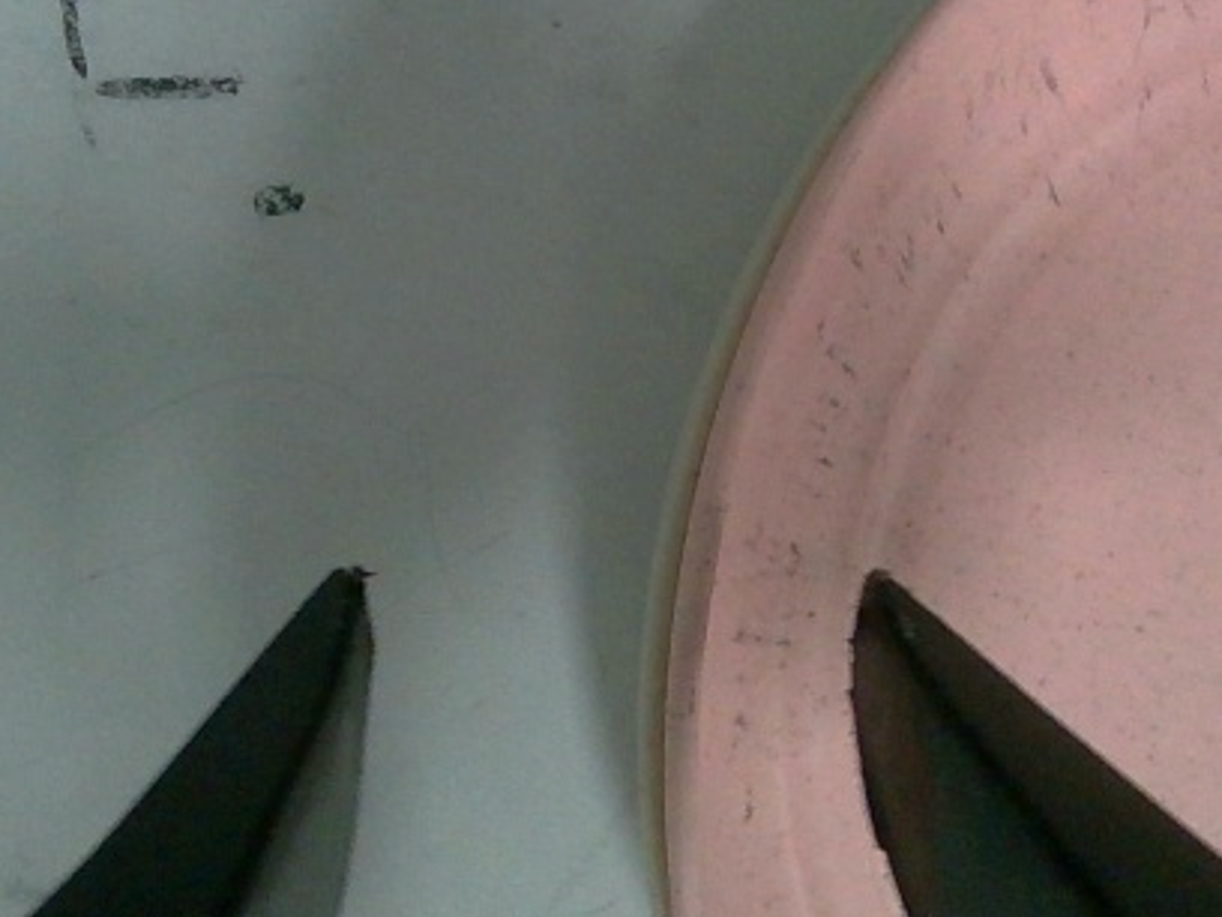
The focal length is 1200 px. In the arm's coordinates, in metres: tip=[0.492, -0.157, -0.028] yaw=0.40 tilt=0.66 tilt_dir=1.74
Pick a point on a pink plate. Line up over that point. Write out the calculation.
Pink plate: at (1139, 370)
Spot straight below the gripper: (467, 539)
Offset right in the image ≈ 0.089 m
Offset up in the image ≈ 0.024 m
Image right, in the arm's axes = (cos(yaw), sin(yaw)) = (cos(0.40), sin(0.40)) = (0.921, 0.389)
Image up, in the arm's axes = (-sin(yaw), cos(yaw)) = (-0.389, 0.921)
Move = offset right × image right + offset up × image up = 0.089 × (0.921, 0.389) + 0.024 × (-0.389, 0.921) = (0.073, 0.057) m
New position = tip + move = (0.492, -0.157) + (0.073, 0.057) = (0.565, -0.100) m
Distance to move = √(0.073² + 0.057²) = 0.093 m
Lined up before the move (within 0.02 m)? 0.093 ≥ 0.02, so no
